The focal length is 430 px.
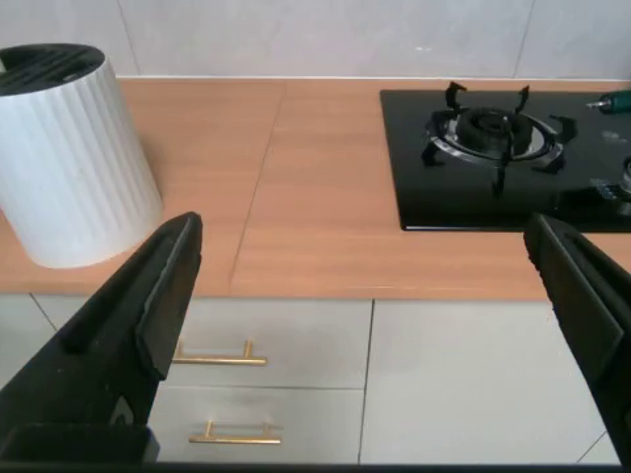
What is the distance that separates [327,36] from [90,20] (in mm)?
437

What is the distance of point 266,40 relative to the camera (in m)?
0.802

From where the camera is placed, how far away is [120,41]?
2.708 feet

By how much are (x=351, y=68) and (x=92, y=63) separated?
0.502m

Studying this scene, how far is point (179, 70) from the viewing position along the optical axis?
85.2 centimetres

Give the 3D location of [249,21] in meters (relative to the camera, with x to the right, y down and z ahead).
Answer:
(-0.120, -0.390, 0.782)

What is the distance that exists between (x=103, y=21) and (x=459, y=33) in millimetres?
653

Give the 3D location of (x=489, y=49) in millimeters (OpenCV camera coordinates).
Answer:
(326, -351, 787)

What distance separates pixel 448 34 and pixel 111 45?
2.082 ft

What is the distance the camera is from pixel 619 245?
466 millimetres

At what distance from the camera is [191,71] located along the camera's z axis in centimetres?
85.2

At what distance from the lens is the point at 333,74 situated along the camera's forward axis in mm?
839

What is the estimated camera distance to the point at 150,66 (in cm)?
85.1

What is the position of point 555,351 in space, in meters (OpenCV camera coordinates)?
(0.315, 0.151, 0.548)

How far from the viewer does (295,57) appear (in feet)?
2.692

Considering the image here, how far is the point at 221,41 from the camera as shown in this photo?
0.810 m

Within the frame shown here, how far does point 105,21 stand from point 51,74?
17.67 inches
